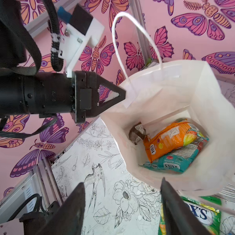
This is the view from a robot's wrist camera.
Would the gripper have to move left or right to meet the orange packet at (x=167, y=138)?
right
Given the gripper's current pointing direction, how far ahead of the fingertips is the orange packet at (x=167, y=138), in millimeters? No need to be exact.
227mm
